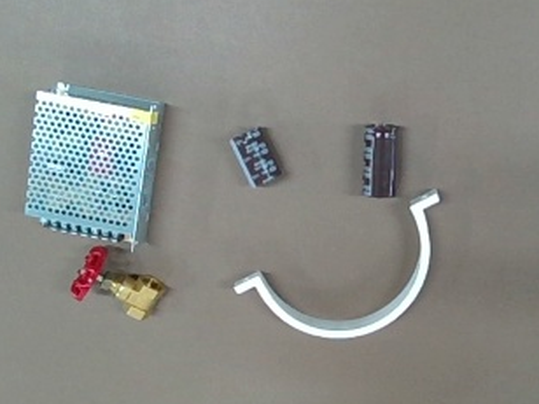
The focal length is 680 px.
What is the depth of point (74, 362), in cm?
65.2
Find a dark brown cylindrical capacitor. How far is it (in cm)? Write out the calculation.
Position in the image: (380, 135)
Edges: (379, 196), (381, 125)
Size in the image = sqrt((381 - 379)^2 + (196 - 125)^2) = 71 px
Real size: about 6.1 cm
Distance = focal length * real size / size in the image = 680 * 6.1 / 71 = 58.4 cm
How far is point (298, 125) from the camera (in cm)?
60.0
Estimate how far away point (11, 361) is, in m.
0.65
